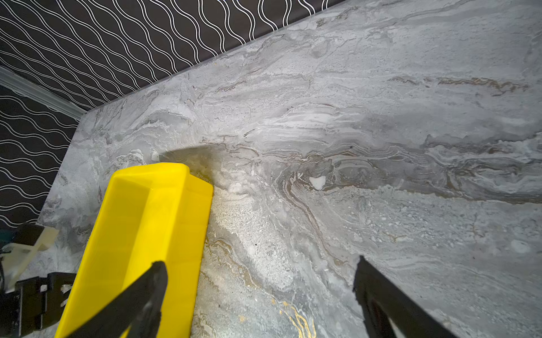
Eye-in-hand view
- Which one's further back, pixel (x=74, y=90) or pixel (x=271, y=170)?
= pixel (x=74, y=90)
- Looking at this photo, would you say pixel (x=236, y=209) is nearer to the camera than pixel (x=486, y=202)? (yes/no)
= no
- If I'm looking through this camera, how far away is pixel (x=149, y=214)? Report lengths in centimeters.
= 36.2
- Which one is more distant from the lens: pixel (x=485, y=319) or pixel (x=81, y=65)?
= pixel (x=81, y=65)
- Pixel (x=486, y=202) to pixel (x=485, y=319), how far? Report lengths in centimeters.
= 9.3
